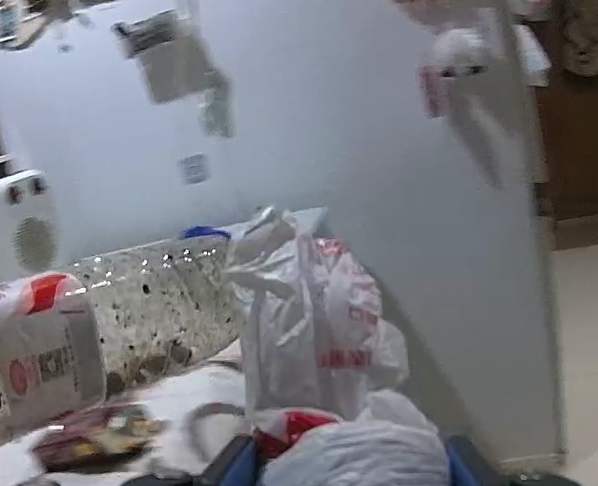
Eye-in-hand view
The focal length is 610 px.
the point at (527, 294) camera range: 1.216 meters.
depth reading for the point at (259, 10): 1.176 meters.
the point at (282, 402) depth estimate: 0.142 meters.
